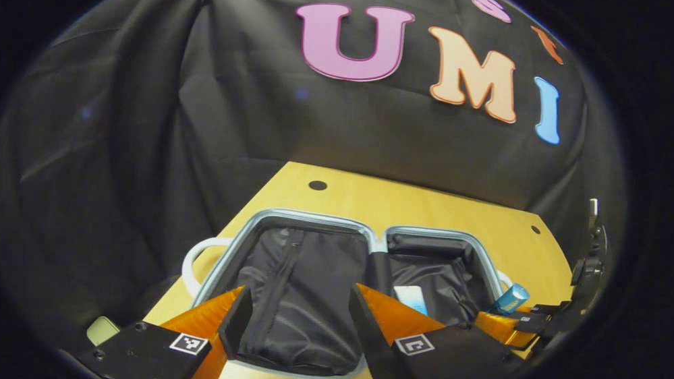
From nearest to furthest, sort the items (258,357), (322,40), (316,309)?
(258,357) < (316,309) < (322,40)

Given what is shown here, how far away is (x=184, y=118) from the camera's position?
57.9 centimetres

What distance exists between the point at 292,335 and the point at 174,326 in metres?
0.20

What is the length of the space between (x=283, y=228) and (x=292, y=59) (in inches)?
20.66

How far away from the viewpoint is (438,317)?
0.27 metres

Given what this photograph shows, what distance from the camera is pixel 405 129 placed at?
0.59m

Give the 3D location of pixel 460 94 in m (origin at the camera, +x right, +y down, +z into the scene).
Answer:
(0.376, -0.316, 0.502)

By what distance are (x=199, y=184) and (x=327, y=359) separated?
0.80m

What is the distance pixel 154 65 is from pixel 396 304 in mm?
818

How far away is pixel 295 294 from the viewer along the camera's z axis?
262mm

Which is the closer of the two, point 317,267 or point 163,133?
point 317,267

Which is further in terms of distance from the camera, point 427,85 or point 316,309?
point 427,85

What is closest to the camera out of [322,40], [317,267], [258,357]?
[258,357]

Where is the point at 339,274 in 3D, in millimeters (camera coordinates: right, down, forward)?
(8, 145, 306)

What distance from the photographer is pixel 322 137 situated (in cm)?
64.5

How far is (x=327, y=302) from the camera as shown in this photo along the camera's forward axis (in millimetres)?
258

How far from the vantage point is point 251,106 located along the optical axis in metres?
0.60

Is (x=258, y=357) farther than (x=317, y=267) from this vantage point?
No

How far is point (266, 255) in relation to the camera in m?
0.32

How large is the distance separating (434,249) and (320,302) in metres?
0.25

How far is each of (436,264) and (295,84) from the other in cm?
62.9

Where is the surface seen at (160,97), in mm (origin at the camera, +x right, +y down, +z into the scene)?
(-543, -355, 460)

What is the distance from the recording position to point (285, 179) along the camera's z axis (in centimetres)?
62.7
